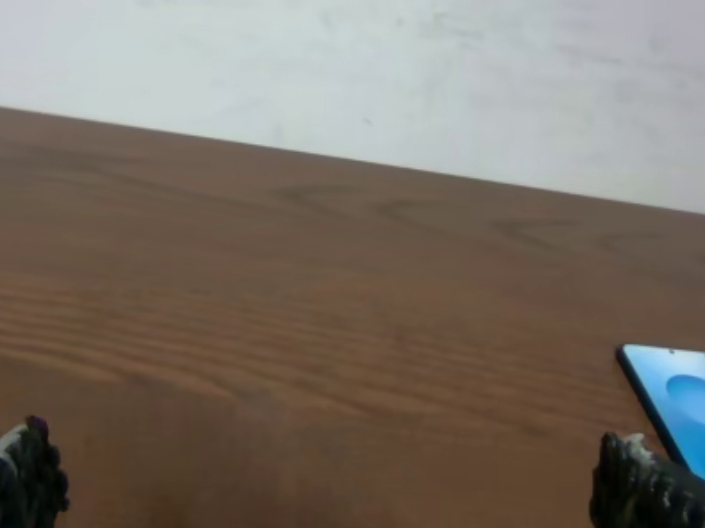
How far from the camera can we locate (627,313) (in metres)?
0.448

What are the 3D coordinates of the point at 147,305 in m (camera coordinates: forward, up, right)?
(0.366, -0.027, -0.131)

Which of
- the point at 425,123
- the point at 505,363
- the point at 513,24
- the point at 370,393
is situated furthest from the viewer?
the point at 425,123

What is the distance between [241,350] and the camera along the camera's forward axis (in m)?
0.345

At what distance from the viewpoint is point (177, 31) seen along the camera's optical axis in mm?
546

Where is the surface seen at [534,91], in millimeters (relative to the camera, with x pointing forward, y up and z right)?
(575, 169, 178)

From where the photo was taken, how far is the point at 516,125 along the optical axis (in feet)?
1.944

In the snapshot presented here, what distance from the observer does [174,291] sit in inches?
14.98

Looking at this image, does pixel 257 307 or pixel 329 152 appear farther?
pixel 329 152

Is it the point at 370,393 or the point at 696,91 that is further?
the point at 696,91

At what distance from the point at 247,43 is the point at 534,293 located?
34.9cm

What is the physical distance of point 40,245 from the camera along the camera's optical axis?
400 millimetres

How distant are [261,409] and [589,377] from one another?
0.212 m

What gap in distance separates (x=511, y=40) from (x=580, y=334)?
0.959 feet

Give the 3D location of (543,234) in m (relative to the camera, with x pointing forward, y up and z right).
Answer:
(0.537, 0.027, 0.174)

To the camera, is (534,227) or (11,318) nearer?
(11,318)

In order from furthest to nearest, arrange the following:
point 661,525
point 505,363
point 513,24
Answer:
point 513,24 > point 505,363 > point 661,525

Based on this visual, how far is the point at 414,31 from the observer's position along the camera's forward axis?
545 millimetres

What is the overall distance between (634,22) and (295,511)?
520 millimetres

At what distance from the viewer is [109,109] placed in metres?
0.586

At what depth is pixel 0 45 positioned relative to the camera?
55.4 cm

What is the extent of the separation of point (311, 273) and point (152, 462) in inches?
7.40

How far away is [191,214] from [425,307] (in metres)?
0.203
